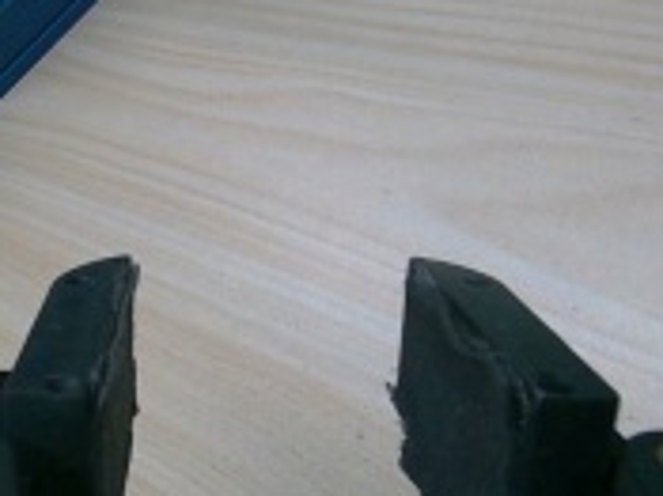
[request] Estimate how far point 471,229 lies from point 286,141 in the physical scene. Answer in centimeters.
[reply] 6.2 cm
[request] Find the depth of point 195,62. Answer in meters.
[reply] 0.269 m
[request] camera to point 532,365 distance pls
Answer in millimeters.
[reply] 79 mm
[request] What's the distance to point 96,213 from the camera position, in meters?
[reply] 0.236 m
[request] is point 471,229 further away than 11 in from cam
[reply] No
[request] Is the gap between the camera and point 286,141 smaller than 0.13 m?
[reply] No
